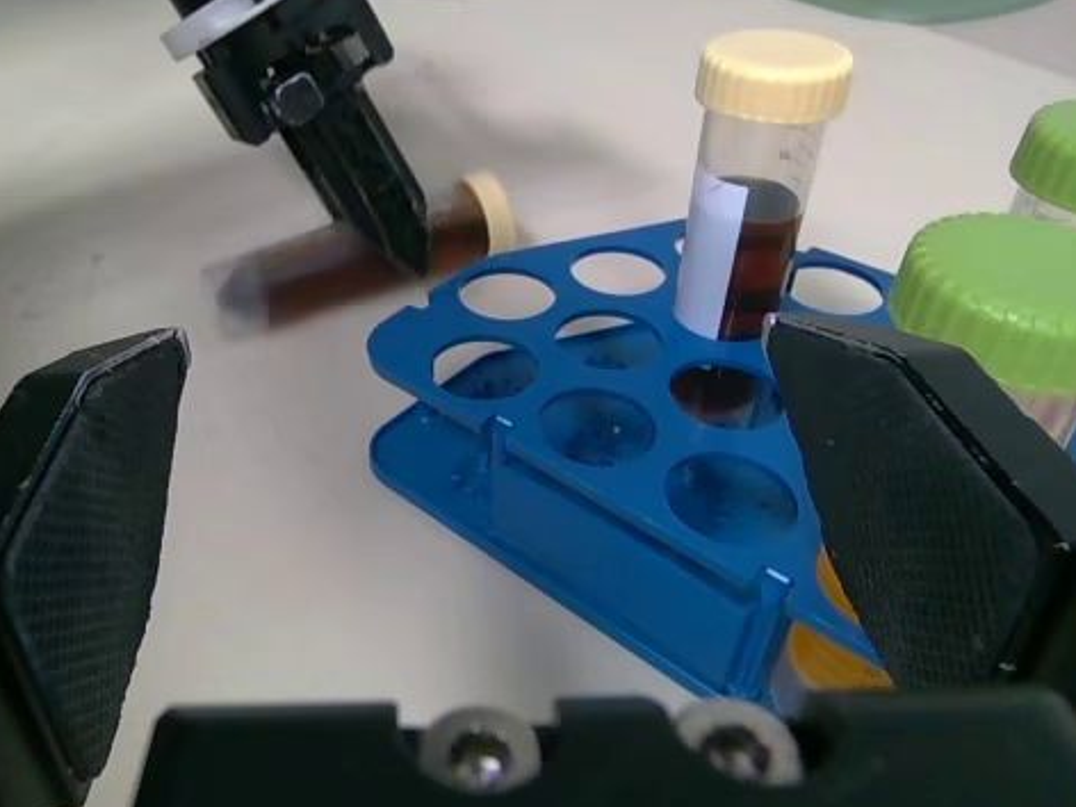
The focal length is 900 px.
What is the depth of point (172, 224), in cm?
37.9
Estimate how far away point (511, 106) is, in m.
0.47
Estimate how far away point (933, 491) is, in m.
0.07
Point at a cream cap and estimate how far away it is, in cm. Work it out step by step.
Position in the image: (787, 78)
Edge pixels: (700, 69), (848, 83)
Apparent size = sqrt((848 - 700)^2 + (83 - 69)^2) = 149 px
True size ≈ 3.1 cm
Depth = focal length * true size / apparent size = 900 * 3.1 / 149 = 18.7 cm
